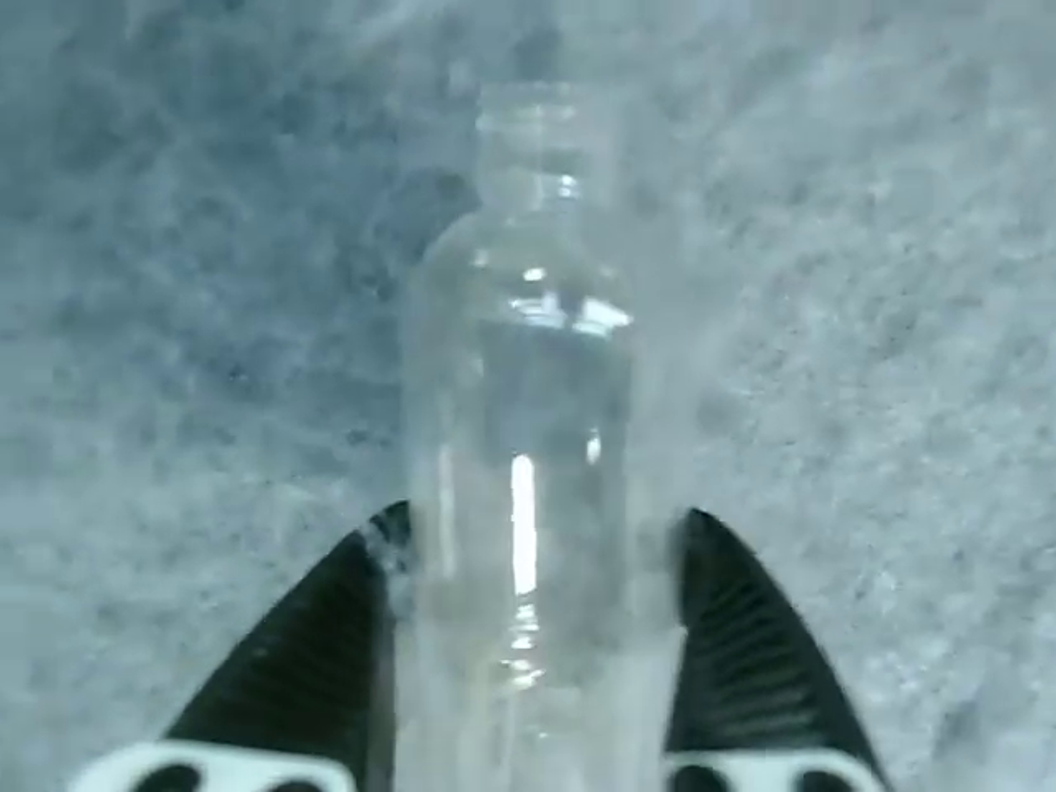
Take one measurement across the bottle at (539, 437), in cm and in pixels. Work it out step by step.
Physical size ≈ 3.3 cm
Edges: (406, 437), (626, 437)
Apparent size = 626 - 406 = 220 px
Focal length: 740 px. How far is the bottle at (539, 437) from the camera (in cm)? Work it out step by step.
Distance = focal length · physical size / apparent size = 740 · 3.3 / 220 = 11.1 cm
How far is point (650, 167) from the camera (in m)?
0.104
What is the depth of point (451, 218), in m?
0.104
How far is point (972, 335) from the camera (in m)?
0.113
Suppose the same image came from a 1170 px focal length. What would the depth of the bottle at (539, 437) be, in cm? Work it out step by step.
Distance = focal length · physical size / apparent size = 1170 · 3.3 / 220 = 17.6 cm
